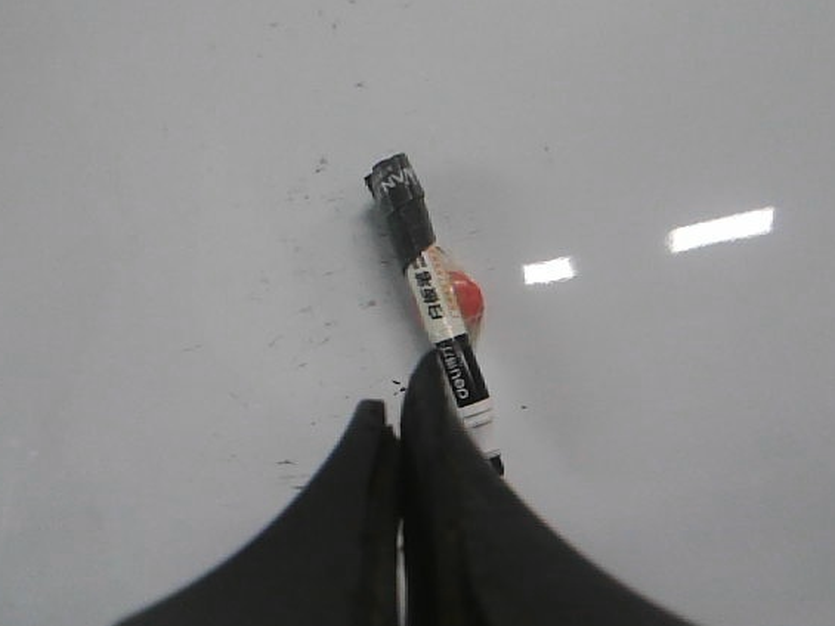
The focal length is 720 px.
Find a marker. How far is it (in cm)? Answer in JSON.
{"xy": [393, 183], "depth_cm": 30.0}
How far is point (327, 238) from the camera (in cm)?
33.2
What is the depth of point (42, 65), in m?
0.357
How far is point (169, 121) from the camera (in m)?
0.347
